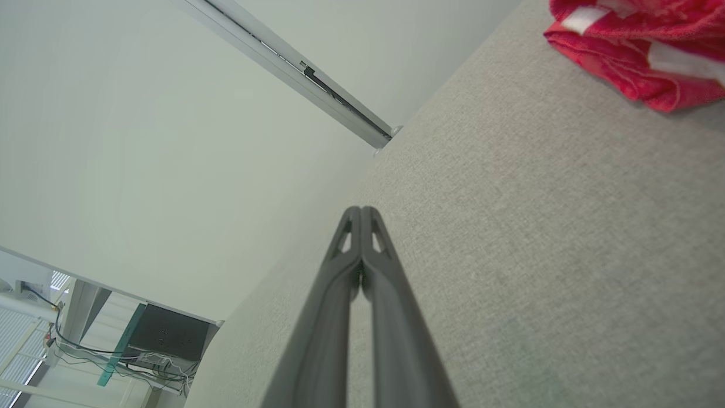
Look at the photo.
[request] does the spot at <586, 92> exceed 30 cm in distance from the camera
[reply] No
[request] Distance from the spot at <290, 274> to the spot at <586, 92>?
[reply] 40.2 cm
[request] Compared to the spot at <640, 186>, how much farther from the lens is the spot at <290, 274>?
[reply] 30.4 cm
